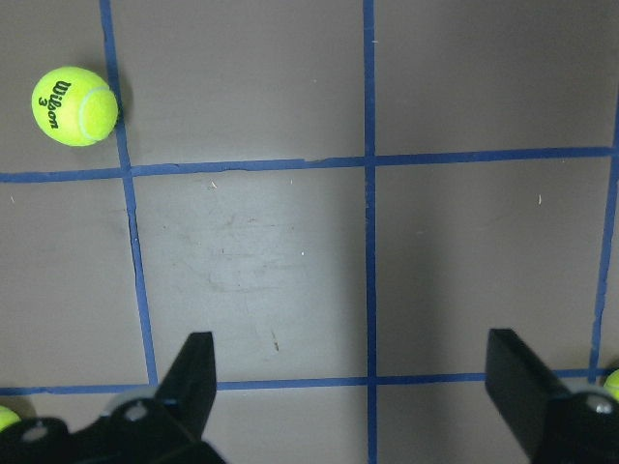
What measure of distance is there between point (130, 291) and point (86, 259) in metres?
0.055

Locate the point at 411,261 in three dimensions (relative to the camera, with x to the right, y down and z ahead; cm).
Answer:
(9.7, 3.2, 47.0)

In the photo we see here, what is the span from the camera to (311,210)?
0.458 m

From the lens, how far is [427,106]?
433mm

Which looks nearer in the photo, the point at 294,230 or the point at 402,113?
the point at 402,113

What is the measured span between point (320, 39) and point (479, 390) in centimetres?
40.7

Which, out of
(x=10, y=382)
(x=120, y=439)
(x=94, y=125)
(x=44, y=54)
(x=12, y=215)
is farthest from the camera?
(x=10, y=382)

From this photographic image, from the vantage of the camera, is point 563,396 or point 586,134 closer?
point 563,396

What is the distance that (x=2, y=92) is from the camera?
432mm

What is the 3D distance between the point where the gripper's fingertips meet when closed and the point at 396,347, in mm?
353

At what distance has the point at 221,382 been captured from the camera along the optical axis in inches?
19.85

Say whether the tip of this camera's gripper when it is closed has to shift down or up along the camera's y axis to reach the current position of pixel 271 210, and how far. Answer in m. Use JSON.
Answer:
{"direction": "up", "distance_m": 0.059}

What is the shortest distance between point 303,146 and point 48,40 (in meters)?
0.257

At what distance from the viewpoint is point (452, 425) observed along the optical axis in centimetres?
51.5

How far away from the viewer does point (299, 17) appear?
416 millimetres

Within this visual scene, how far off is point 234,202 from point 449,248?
0.224 metres

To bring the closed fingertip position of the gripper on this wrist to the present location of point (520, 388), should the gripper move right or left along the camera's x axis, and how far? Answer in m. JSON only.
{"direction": "right", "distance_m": 0.042}

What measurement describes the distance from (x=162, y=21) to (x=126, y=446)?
41.8cm

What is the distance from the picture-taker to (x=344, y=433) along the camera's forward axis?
0.518 metres

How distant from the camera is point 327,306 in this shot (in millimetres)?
482

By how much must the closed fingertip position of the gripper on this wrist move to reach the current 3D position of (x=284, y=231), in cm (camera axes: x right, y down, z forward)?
(-4.5, -3.7, 30.4)

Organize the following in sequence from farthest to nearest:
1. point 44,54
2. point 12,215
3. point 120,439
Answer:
point 12,215
point 44,54
point 120,439

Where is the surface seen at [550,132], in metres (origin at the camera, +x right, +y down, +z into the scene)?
(0.226, -0.095, 0.438)

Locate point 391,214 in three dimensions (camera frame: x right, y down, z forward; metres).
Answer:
(0.074, -0.016, 0.458)

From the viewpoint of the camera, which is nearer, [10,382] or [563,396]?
[563,396]

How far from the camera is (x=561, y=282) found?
18.64 inches

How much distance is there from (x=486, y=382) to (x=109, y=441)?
11.0 centimetres
